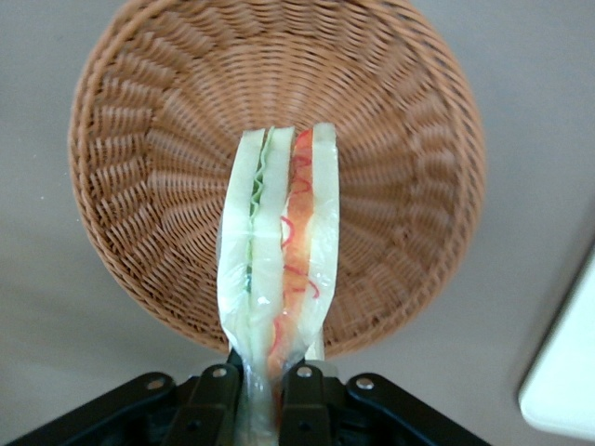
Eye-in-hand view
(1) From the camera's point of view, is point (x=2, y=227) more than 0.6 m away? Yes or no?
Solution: No
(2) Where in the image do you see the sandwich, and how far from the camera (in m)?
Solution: (x=279, y=269), 0.131 m
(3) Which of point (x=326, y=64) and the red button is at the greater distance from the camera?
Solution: There isn't a red button in this view.
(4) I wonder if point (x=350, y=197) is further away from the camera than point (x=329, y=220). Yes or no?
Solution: Yes
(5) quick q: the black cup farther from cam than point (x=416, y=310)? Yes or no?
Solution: No black cup in view, so I can't say.
